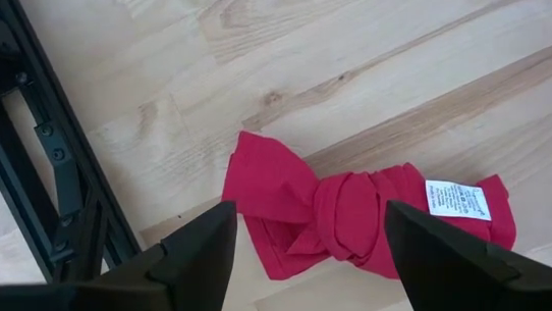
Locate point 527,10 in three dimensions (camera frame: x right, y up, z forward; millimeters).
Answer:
(188, 108, 241)

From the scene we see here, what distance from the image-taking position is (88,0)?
0.27 meters

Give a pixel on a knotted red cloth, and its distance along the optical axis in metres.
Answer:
[364, 213], 0.218 metres

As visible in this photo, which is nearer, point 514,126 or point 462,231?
point 462,231

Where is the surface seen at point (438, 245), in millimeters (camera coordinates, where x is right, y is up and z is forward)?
(38, -21, 75)

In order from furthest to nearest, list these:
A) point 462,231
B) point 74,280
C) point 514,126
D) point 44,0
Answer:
point 44,0, point 514,126, point 74,280, point 462,231

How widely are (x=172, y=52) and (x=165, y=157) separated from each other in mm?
86

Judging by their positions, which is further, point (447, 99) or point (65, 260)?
point (447, 99)

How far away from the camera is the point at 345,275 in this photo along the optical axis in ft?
0.89

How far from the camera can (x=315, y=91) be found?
26.1 cm

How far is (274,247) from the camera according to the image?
260 mm

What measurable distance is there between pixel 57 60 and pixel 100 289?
304 mm

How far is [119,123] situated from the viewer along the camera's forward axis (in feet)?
0.91

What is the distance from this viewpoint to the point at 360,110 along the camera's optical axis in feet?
0.85

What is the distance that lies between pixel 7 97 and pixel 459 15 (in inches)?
14.68

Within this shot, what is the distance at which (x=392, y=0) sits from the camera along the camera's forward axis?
249mm

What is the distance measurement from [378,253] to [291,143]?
10.5 cm

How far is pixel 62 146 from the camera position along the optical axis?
256 millimetres
